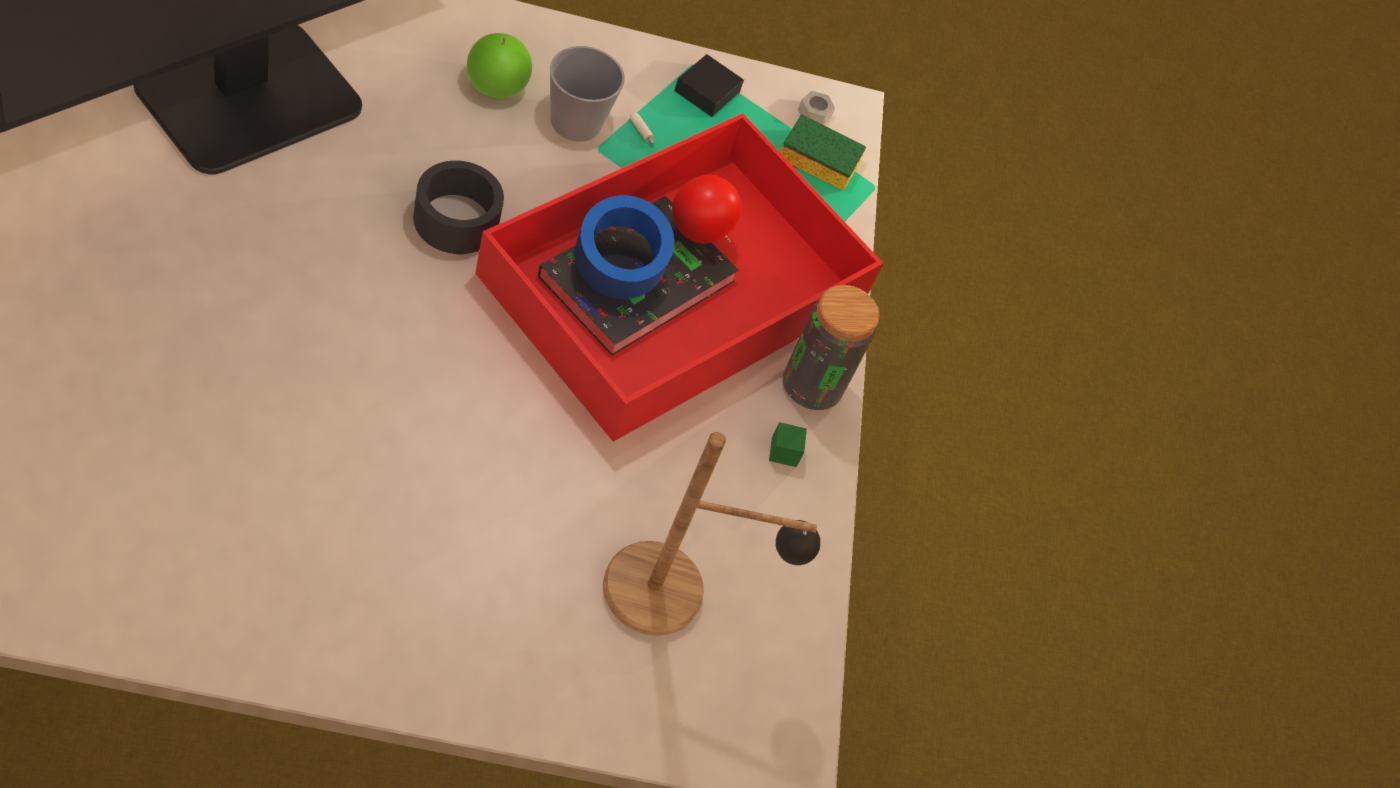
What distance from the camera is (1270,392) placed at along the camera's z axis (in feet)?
10.149

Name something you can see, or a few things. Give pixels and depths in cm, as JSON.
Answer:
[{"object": "box", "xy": [709, 85], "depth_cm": 210.2}]

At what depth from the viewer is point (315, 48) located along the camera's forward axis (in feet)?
6.596

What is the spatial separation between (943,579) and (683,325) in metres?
0.974

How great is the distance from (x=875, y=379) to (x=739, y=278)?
979 millimetres

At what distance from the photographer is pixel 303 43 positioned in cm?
201.1

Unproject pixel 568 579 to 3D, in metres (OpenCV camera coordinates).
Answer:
(-0.133, 0.188, 1.701)

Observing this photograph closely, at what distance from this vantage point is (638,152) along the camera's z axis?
80.55 inches

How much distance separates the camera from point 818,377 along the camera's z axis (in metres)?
1.833

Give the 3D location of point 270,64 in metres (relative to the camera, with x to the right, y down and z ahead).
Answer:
(-0.507, -0.389, 1.981)

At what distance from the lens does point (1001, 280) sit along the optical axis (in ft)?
10.170

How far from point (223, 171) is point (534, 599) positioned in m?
0.622

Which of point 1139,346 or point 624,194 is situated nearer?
point 624,194

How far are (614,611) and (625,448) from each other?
0.201m

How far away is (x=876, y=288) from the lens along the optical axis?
9.912 feet

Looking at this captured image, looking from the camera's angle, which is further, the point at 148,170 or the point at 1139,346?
the point at 1139,346

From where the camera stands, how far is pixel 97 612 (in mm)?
1573

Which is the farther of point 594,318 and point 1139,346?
point 1139,346
